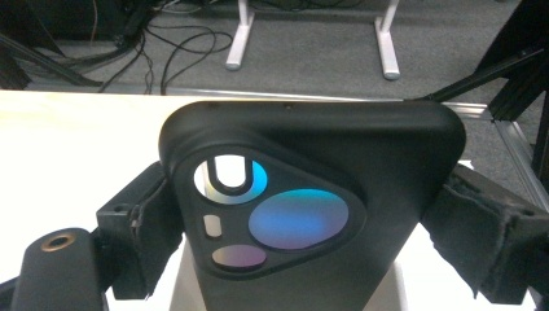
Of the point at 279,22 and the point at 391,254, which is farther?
the point at 279,22

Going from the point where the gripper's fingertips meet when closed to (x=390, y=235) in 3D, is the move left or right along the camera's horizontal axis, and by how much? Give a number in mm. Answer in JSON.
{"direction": "right", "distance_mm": 28}

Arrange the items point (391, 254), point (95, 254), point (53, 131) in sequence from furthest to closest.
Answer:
point (53, 131)
point (391, 254)
point (95, 254)

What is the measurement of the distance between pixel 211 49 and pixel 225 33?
167mm

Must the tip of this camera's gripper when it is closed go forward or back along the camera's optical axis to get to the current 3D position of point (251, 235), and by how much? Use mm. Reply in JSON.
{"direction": "back", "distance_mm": 28}

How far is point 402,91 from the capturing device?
1.288 metres

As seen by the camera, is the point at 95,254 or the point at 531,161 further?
the point at 531,161

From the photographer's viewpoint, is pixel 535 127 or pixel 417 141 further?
pixel 535 127

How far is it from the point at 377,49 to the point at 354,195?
62.33 inches

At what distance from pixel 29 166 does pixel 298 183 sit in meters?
0.307

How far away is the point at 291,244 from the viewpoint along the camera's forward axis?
0.088m

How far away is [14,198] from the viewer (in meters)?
0.245

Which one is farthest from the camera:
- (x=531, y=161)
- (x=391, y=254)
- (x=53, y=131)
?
(x=531, y=161)

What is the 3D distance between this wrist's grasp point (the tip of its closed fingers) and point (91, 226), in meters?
0.205

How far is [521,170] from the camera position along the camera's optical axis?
104.7 cm

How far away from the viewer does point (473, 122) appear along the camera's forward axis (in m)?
1.187

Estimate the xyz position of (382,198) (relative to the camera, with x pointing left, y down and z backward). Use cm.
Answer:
(-3.1, 1.2, -7.9)

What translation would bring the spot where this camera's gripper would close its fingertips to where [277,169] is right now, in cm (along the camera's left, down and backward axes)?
(0.8, -0.3, 4.1)

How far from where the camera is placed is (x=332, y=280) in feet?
0.325

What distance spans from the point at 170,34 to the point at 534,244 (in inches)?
68.54

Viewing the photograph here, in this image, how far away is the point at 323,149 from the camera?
0.069 m

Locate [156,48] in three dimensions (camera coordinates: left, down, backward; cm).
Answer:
(61.7, -55.6, -146.7)

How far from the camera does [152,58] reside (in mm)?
1416

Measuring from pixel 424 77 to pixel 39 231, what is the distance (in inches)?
59.38

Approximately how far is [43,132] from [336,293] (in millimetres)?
358

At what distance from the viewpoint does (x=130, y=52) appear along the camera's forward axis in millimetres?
1447

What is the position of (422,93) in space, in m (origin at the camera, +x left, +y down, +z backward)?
(-0.682, -0.279, -1.282)
